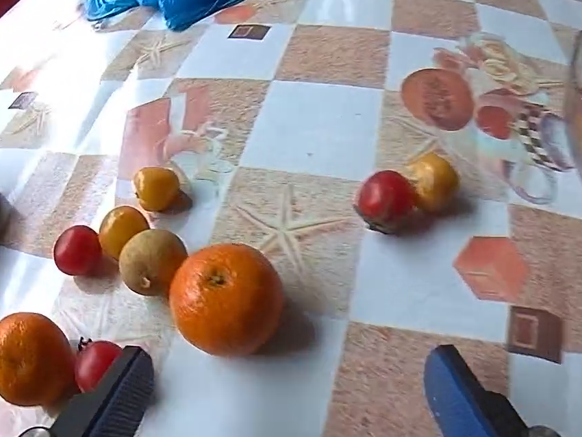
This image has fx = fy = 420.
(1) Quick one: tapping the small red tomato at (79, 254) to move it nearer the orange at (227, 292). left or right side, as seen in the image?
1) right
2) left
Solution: 2) left
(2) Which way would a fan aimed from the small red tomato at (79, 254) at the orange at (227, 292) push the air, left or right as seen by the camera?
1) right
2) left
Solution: 1) right
